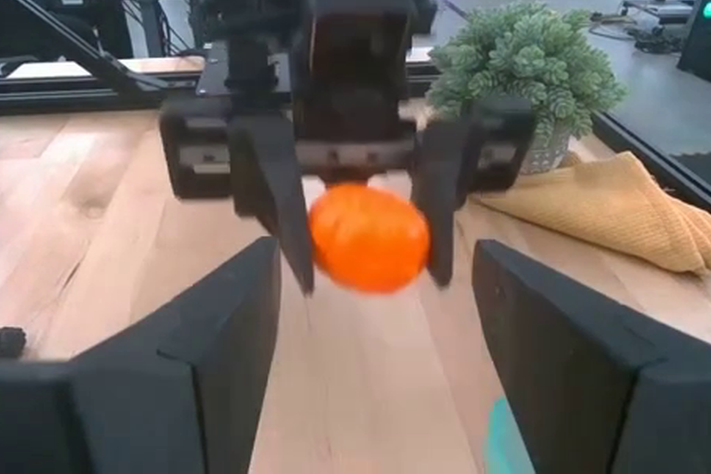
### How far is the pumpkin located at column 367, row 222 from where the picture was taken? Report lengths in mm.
From the viewpoint of this photo, the pumpkin located at column 367, row 222 is 200mm away.

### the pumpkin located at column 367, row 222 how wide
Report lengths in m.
Edge to edge, the pumpkin located at column 367, row 222 spans 0.049m.

